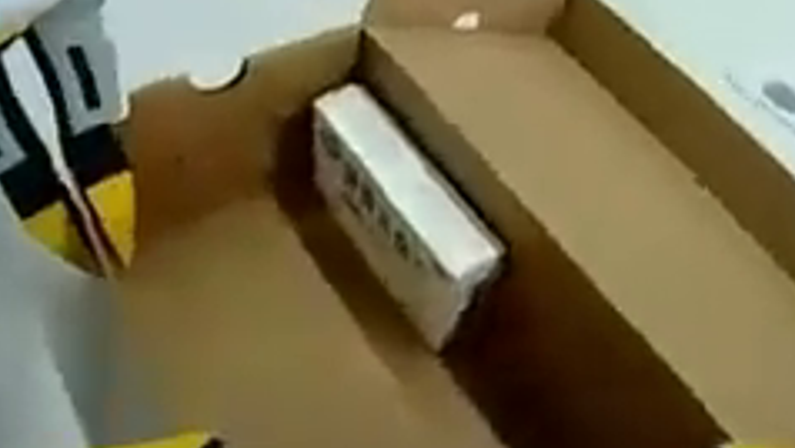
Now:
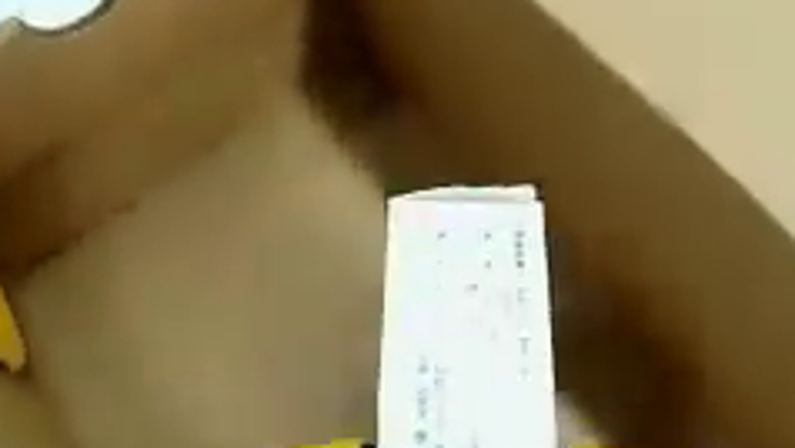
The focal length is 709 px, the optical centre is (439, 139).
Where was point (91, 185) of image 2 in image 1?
[183, 192]
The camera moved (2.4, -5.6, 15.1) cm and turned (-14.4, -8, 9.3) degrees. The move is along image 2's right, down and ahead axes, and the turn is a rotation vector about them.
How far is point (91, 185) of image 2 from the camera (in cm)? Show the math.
Same point in image 1: (183, 192)
Lens distortion: too large to triangulate
Depth by eye ≈ 19.3 cm
